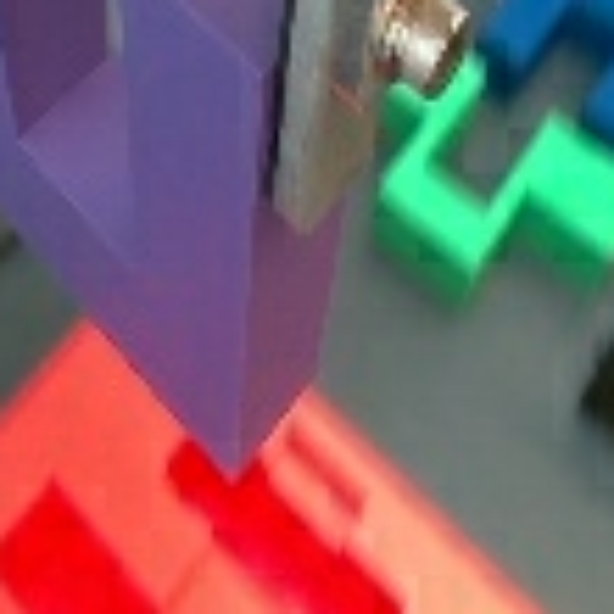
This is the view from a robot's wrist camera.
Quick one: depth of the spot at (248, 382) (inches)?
7.3
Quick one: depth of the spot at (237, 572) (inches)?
14.2
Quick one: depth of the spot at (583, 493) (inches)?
17.6
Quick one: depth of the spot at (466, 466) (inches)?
17.6
